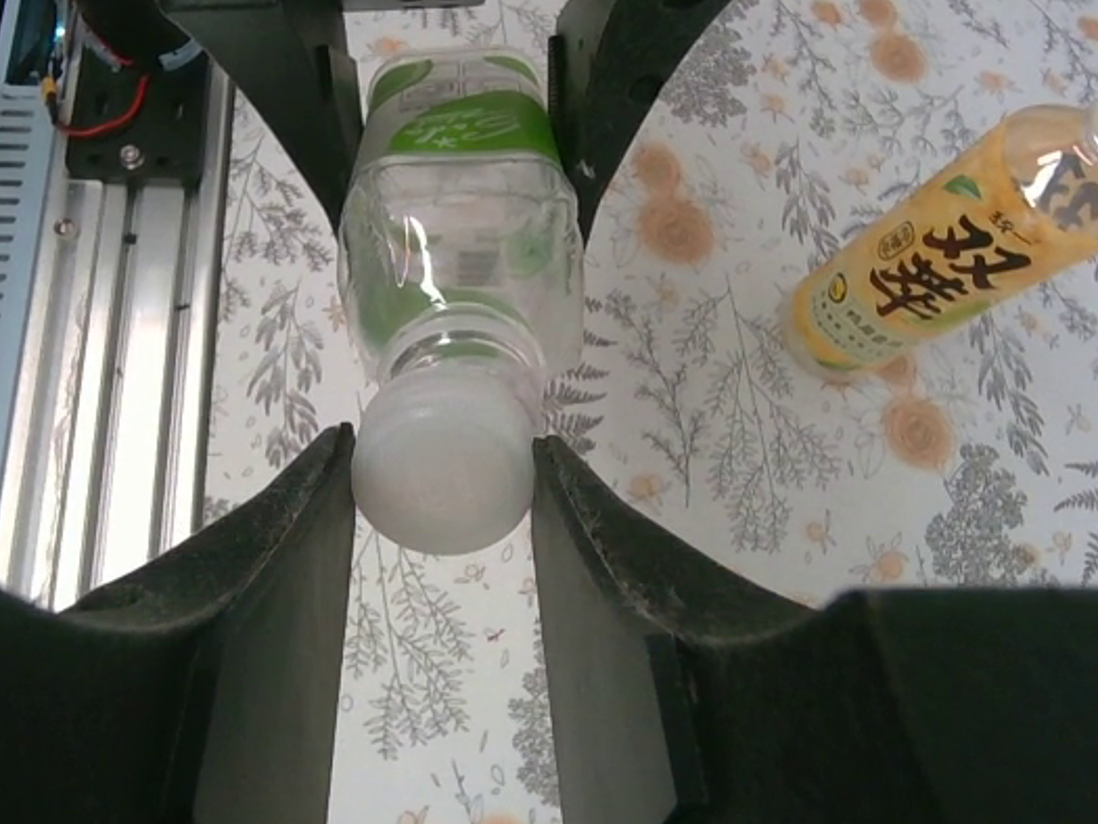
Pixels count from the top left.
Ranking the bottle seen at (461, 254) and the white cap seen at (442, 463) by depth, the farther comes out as the bottle.
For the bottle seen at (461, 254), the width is 5.4 cm.
